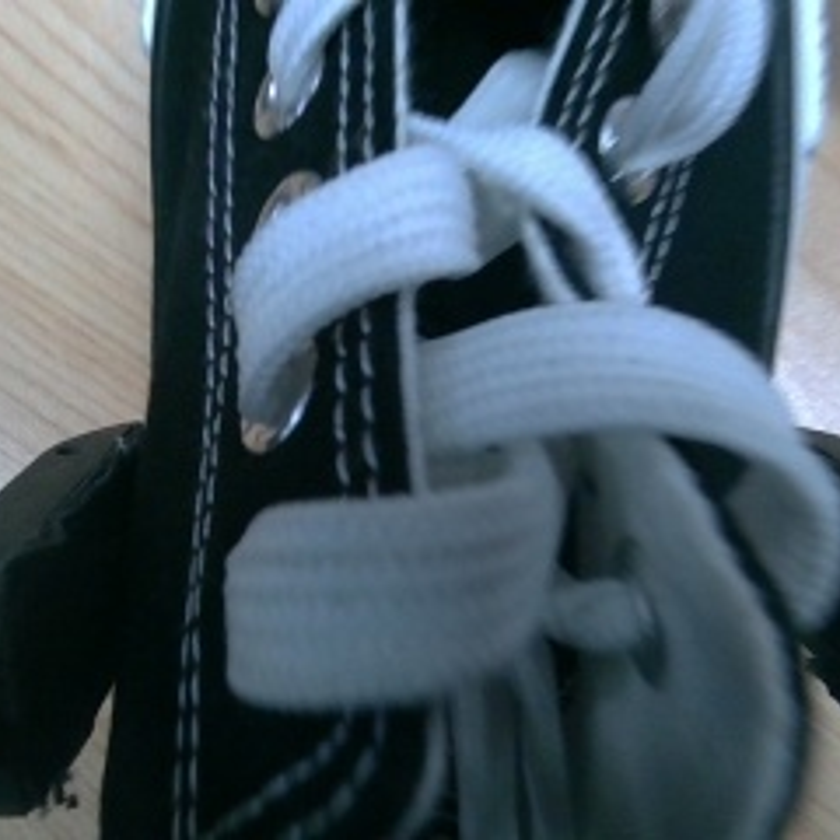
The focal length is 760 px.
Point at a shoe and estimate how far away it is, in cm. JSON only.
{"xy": [488, 568], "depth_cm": 5.5}
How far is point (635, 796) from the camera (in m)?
0.060
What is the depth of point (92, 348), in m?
0.132
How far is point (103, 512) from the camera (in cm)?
7.9
